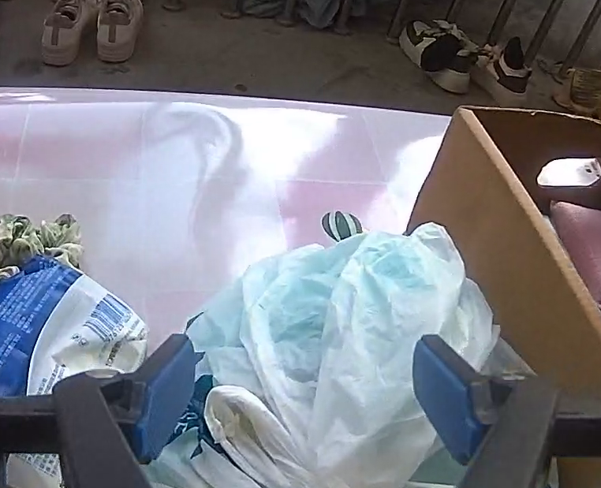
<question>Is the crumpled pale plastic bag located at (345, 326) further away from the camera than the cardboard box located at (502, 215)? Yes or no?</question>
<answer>no</answer>
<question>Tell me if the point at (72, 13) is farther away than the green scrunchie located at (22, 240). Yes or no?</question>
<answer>yes</answer>
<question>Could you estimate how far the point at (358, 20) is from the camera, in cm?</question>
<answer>146.9 cm</answer>
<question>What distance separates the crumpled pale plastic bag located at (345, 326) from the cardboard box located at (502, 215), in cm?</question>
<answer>12.6 cm</answer>
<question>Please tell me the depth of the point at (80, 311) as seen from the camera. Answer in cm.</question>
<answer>27.4 cm</answer>
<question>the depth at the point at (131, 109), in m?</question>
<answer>0.466 m</answer>
